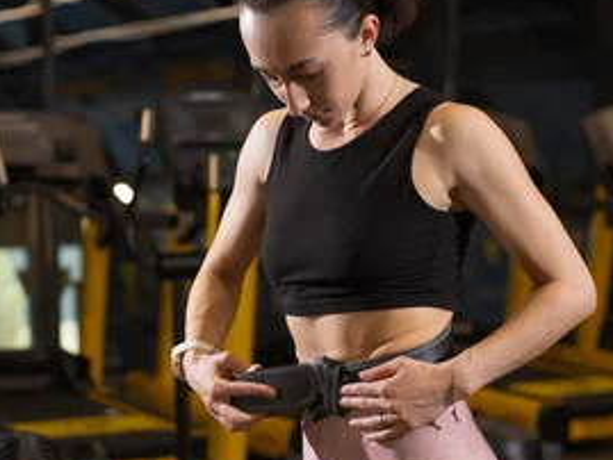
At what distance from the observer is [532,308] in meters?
2.00

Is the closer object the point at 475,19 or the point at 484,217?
the point at 484,217

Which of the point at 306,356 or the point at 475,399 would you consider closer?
the point at 306,356

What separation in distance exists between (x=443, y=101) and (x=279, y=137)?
231 mm

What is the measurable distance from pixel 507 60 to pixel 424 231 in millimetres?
7095

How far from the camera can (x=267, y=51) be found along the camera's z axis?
1965 millimetres

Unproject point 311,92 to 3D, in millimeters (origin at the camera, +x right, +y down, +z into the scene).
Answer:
(6, -163, 1977)

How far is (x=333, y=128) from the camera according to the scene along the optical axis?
207 cm

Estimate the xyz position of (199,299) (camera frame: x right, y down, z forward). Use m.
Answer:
(-0.14, 0.09, 2.27)

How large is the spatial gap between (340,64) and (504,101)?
712cm

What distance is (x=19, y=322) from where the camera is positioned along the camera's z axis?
8.24 metres

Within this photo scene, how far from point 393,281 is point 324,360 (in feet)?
0.42

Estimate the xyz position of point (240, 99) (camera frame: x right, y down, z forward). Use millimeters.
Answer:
(-239, -474, 6077)

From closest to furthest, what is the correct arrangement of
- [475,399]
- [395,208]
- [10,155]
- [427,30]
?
[395,208]
[10,155]
[475,399]
[427,30]

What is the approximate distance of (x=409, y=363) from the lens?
192 centimetres

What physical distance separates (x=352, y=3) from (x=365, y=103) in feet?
0.43

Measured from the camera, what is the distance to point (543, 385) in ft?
23.8

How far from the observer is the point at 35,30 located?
7924 millimetres

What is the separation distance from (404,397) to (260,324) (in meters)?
6.69

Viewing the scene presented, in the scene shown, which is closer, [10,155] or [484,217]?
[484,217]

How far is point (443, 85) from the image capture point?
8578 mm

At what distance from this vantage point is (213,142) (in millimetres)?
5912

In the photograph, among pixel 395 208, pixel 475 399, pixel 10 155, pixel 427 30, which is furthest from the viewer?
pixel 427 30
